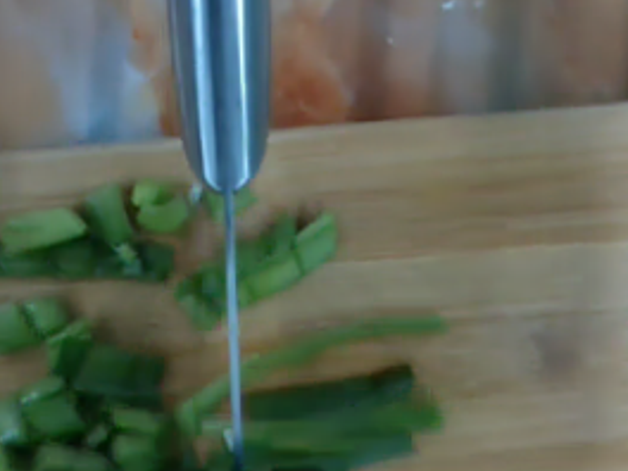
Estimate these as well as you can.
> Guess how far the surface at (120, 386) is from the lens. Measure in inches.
11.7 in
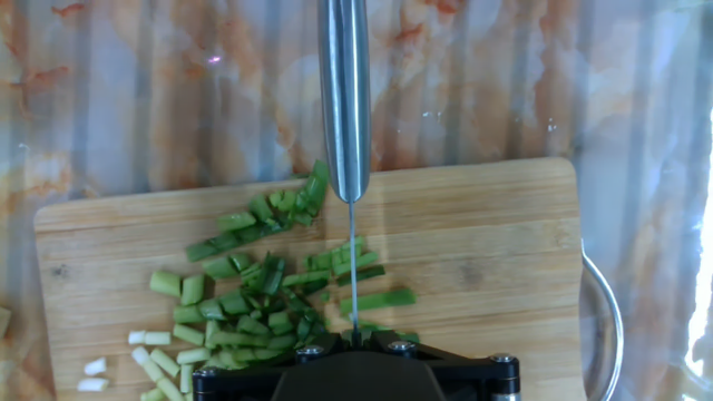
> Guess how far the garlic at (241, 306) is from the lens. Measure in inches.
12.1 in
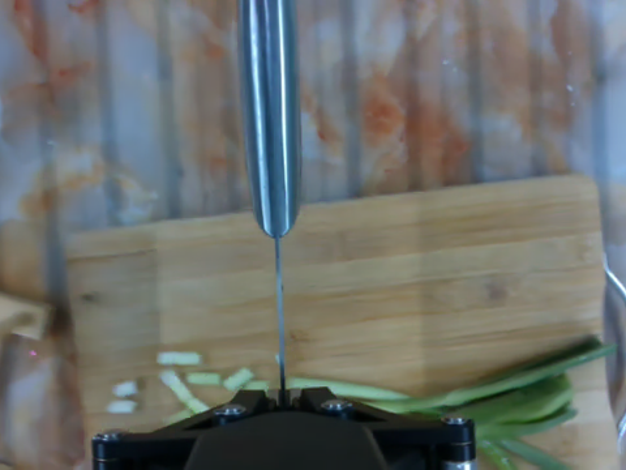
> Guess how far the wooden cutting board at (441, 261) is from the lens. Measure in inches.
15.0 in
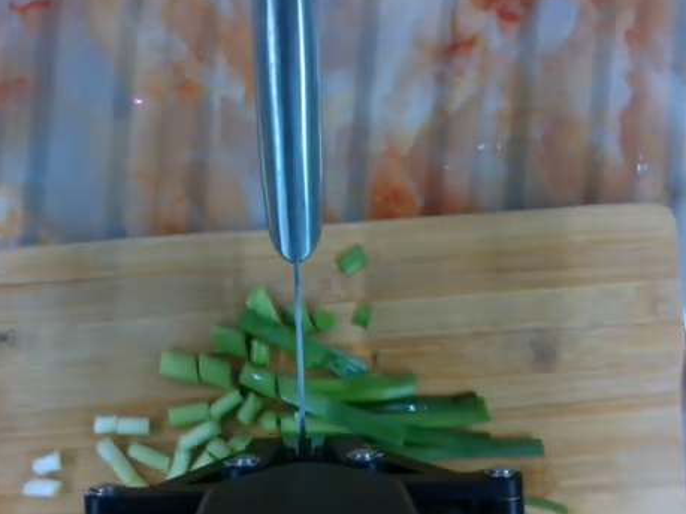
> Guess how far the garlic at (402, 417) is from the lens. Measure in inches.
12.8 in
